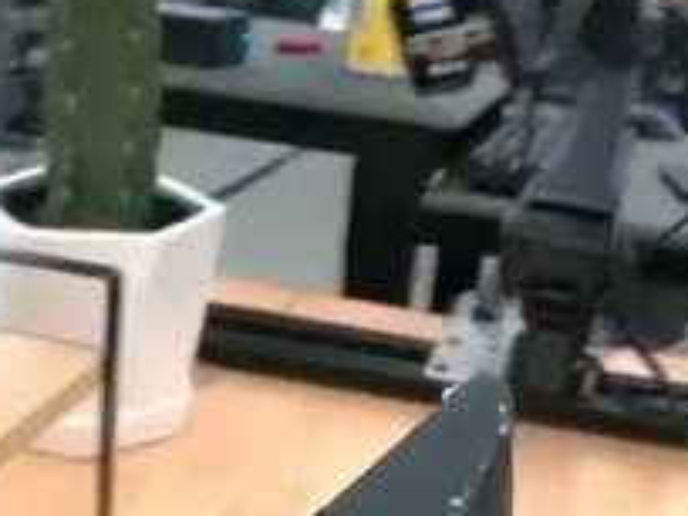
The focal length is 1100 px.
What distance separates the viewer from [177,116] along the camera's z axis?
3.778 ft

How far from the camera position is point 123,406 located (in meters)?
0.661

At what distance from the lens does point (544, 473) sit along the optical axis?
2.230 ft

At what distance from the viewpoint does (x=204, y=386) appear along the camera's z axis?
30.23 inches

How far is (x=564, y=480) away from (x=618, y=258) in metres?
0.160

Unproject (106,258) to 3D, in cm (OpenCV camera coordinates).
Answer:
(-12.7, -0.1, 62.1)

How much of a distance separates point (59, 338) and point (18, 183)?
26.1 cm

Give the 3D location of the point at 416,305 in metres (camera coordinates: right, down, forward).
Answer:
(0.078, 0.048, 1.132)

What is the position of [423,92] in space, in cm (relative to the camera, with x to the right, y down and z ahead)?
(4.4, -8.8, 58.2)

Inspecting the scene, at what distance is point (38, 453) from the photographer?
66.4 cm

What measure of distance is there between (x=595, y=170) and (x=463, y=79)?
0.668 feet

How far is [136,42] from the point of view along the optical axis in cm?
63.6

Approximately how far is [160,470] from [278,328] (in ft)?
0.647

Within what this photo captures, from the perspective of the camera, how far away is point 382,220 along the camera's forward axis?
1.122 metres

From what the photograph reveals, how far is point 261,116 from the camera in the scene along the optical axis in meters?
1.124

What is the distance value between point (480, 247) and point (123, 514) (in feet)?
1.813

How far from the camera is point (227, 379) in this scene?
78.3 centimetres
